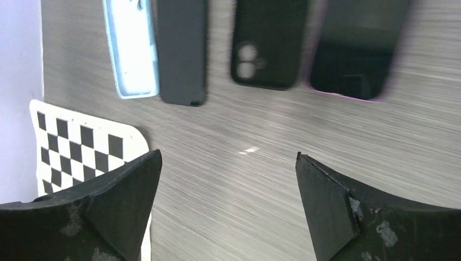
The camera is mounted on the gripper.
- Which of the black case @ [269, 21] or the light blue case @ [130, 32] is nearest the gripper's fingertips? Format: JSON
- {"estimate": "black case"}
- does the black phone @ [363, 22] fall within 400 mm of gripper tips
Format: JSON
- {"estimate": true}
